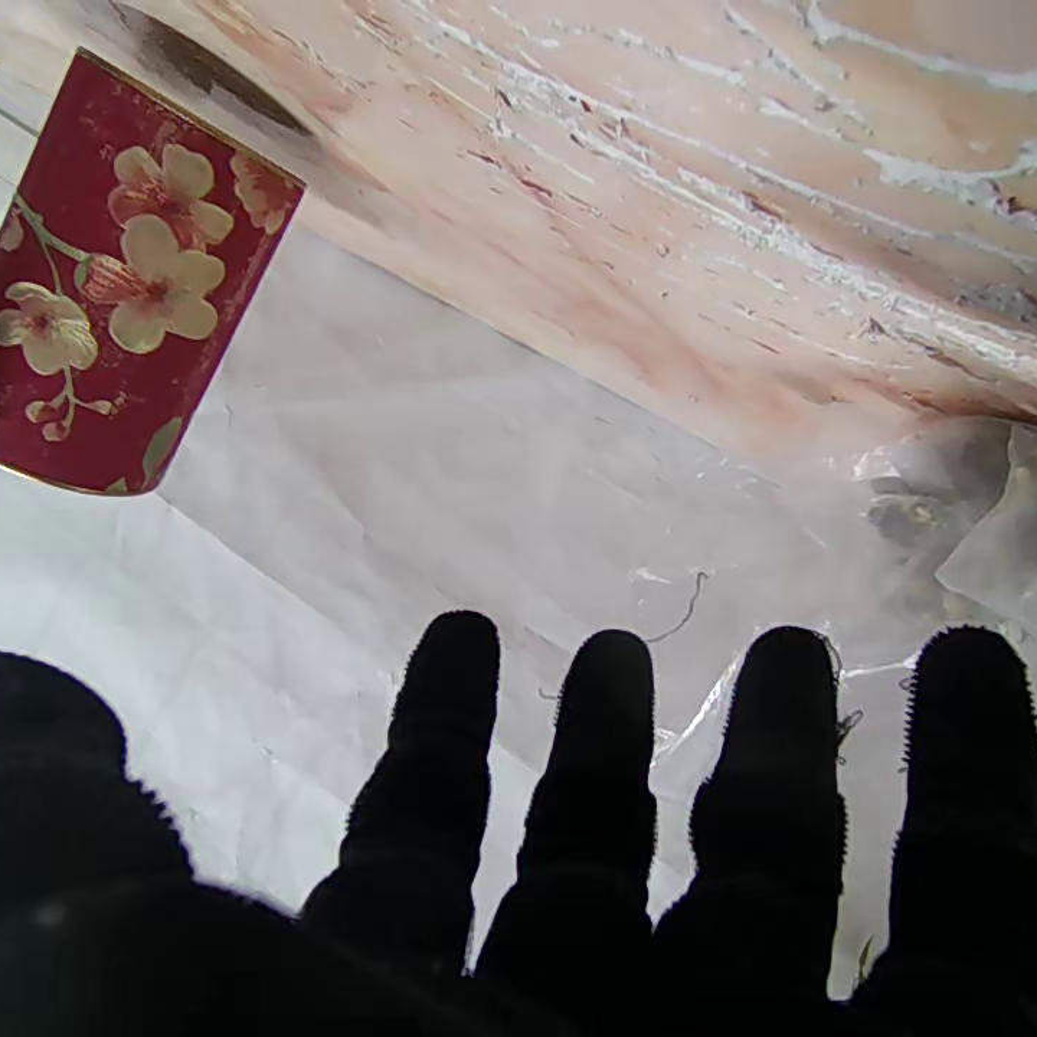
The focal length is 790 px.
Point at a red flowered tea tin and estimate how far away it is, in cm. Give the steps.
Pixel: (150, 211)
Opposite edges: (17, 472), (192, 118)
Size in the image = √((192 − 17)² + (472 − 118)²) = 395 px
Physical size ≈ 16.8 cm
Depth = focal length × physical size / size in the image = 790 × 16.8 / 395 = 33.6 cm
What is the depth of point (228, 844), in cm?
53.8
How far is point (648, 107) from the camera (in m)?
0.176
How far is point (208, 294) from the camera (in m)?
0.347
